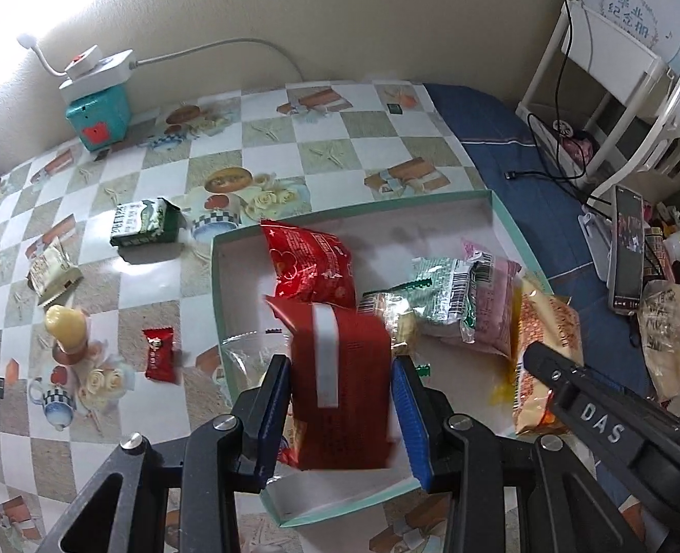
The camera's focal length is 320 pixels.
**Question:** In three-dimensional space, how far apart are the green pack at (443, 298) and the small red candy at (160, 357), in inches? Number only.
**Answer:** 8.8

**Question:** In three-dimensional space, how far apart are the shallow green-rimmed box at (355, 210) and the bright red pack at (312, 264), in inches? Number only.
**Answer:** 3.1

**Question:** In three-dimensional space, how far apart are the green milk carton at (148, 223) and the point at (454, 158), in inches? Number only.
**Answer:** 14.3

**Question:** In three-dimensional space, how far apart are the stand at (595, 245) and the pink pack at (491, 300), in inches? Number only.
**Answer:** 10.3

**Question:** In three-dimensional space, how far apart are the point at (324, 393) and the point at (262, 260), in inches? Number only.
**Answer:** 7.2

